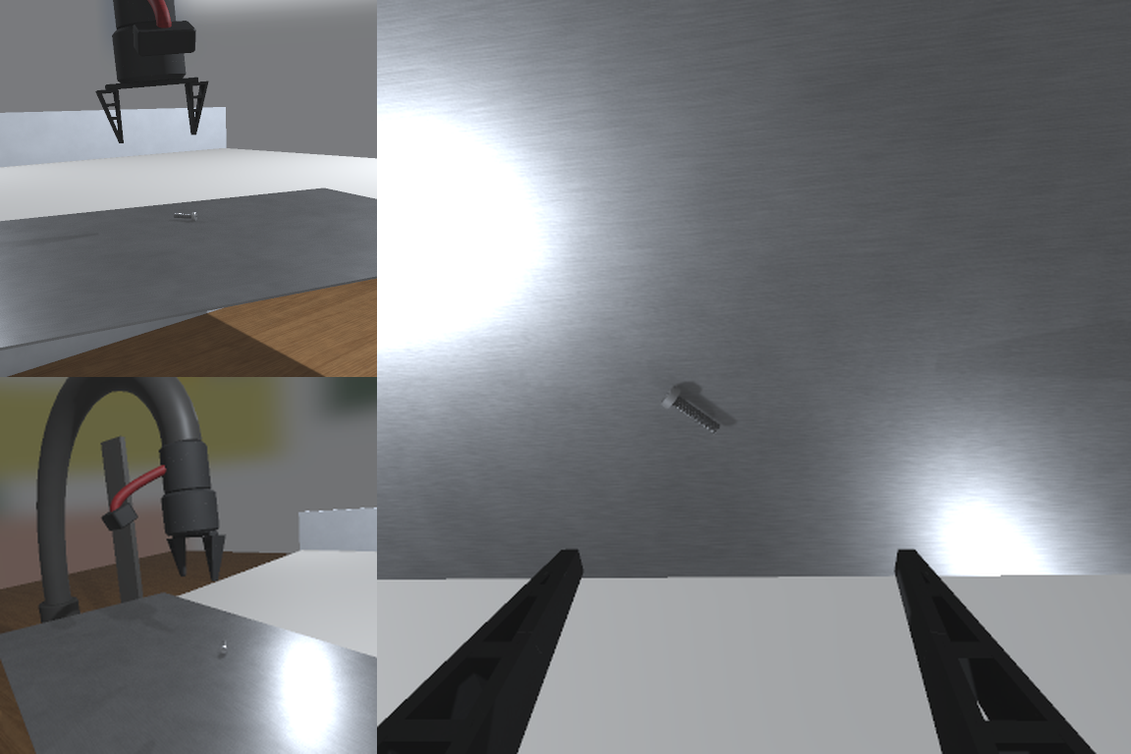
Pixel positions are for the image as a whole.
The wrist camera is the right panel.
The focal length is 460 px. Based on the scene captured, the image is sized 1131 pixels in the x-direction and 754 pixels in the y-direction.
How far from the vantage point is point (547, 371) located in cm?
23.0

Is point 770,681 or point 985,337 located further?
point 770,681

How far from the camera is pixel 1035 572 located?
10.29 inches

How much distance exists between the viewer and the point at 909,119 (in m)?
0.168

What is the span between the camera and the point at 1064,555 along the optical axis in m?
0.254

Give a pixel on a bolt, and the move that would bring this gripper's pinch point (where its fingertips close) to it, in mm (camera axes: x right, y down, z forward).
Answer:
[689, 410], offset (-27, -34, 97)

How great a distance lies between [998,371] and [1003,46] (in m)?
0.126

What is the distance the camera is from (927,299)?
0.197 meters

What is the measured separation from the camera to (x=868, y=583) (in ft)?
0.916

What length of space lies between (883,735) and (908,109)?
418mm

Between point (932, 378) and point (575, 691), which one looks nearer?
point (932, 378)

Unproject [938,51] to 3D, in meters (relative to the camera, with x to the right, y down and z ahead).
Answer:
(0.064, -0.113, 0.159)

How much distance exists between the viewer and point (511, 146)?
0.606 feet

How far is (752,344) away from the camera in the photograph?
0.214m

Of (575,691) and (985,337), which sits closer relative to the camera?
(985,337)

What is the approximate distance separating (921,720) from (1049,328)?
30.8cm

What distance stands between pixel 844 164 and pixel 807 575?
22.6 cm

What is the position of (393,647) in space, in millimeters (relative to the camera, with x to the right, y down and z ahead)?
(-272, 204, 351)
